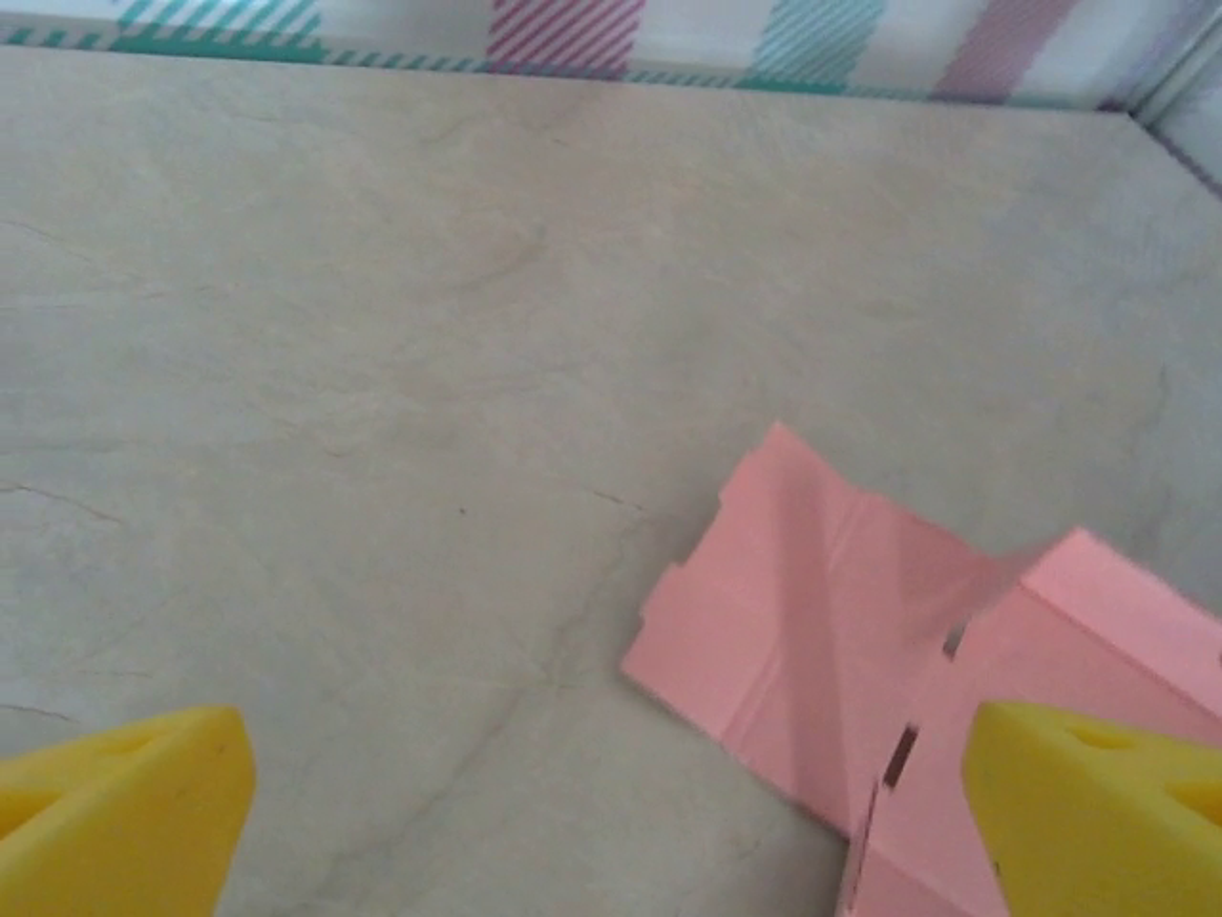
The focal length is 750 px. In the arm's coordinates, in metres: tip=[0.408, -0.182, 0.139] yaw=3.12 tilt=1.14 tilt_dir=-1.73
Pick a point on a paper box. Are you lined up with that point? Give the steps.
Paper box: pixel (860, 633)
Where the gripper would land if it went straight down: (466, 891)
Offset right in the picture ~ 0.111 m
Offset up in the picture ~ 0.071 m
Picture right, in the arm's axes = (cos(yaw), sin(yaw)) = (cos(3.12), sin(3.12)) = (-1.000, 0.022)
Picture up, in the arm's axes = (-sin(yaw), cos(yaw)) = (-0.022, -1.000)
Move = offset right * picture right + offset up * picture up = 0.111 * (-1.000, 0.022) + 0.071 * (-0.022, -1.000) = (-0.113, -0.069) m
Goal = tip + move = (0.408, -0.182) + (-0.113, -0.069) = (0.295, -0.251) m
Distance to move = sqrt((-0.113)**2 + (-0.069)**2) = 0.132 m
Lined up (within 0.02 m)? 0.132 >= 0.02, so no
